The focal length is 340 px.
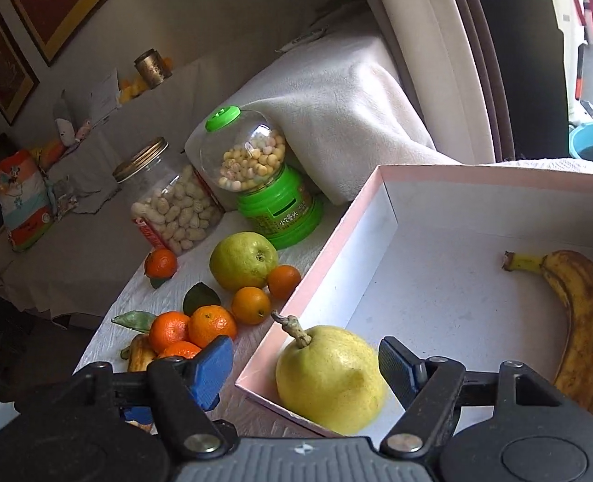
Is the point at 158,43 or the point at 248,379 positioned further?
the point at 158,43

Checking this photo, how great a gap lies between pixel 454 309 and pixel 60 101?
2.119 meters

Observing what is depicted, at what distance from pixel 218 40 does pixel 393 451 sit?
136.0cm

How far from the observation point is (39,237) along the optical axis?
1.665m

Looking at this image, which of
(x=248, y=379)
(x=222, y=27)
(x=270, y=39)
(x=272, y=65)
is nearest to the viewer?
(x=248, y=379)

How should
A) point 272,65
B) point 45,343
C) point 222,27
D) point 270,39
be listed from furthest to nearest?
point 45,343 → point 222,27 → point 270,39 → point 272,65

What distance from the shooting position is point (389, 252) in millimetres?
284

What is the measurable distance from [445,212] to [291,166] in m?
0.163

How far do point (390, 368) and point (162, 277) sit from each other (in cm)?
36.5

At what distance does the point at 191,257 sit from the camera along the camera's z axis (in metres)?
0.440

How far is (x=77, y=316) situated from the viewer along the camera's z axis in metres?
1.135

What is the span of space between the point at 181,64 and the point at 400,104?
1184 mm

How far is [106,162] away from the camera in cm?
143.6

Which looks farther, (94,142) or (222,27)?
(94,142)

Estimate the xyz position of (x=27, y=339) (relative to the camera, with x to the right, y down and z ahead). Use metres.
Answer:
(-1.882, 0.651, 1.770)

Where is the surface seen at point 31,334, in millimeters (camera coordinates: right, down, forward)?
(-1819, 607, 1768)

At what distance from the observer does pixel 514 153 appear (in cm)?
47.2

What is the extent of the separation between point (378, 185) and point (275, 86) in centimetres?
18.8

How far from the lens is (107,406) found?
0.194 feet

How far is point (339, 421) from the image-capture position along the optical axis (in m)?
0.156

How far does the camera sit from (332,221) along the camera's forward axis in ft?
1.183

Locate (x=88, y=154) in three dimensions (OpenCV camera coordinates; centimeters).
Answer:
(-104.9, -44.7, 146.6)

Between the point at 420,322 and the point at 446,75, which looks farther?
the point at 446,75
